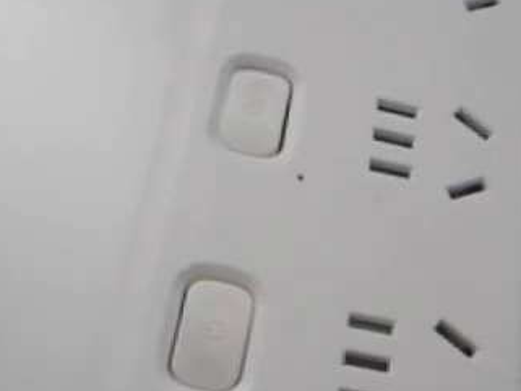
Q1. Ignore everything else; how wide is the switch (mm)? Digits only.
A1. 12

Q2. How far away does the switch sit from the point where this was shot (mm)? Digits only.
A2. 124

Q3. Estimate the actual length of the switch. Answer in mm. Digits only.
A3. 19

